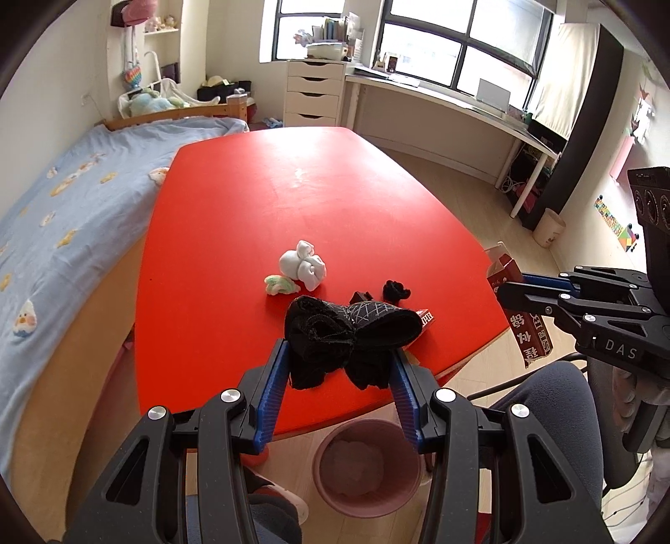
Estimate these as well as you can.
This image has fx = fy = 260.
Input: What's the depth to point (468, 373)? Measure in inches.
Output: 29.5 in, roughly.
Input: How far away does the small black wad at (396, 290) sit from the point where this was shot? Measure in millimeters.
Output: Estimated at 281 mm.
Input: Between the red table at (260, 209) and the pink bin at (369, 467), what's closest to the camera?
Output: The red table, it seems.
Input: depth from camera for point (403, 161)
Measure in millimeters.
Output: That's 1760 mm.
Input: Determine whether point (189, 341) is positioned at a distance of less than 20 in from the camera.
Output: yes
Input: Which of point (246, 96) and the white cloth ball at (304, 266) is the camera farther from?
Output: Point (246, 96) is the farther one.
